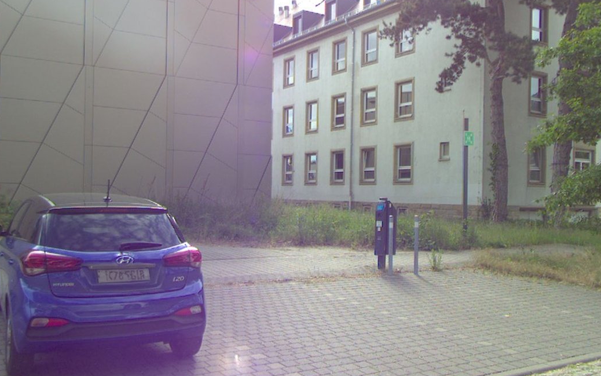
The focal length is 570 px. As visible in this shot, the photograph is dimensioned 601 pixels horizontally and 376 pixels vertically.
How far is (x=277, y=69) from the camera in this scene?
142ft

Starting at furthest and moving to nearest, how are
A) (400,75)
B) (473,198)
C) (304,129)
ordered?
(304,129) > (400,75) > (473,198)

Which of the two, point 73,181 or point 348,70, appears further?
point 348,70

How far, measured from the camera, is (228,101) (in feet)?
66.9

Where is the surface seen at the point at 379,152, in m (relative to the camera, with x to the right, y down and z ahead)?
(4.56, -1.97, 33.83)

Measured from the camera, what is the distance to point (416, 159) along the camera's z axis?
3144 centimetres

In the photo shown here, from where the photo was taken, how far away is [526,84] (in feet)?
98.6

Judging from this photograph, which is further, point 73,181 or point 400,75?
point 400,75

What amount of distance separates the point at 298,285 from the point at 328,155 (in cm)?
2898

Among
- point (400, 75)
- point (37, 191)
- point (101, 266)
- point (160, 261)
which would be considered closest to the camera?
point (101, 266)

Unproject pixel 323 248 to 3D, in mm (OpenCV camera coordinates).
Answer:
(544, 1411, 13849)

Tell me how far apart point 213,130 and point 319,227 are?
248 inches

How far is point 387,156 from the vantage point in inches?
1309

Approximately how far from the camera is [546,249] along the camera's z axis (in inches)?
557

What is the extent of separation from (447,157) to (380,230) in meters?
19.1

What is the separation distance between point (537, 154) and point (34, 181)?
2494cm

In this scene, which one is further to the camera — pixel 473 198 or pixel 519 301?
pixel 473 198

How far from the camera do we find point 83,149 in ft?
57.3

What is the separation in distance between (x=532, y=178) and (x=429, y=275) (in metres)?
22.0

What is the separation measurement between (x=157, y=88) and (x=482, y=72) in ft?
54.1

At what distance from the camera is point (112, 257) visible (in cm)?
460

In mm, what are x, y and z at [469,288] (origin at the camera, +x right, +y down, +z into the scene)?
(2740, 1584, 9591)

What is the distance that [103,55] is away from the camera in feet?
58.7
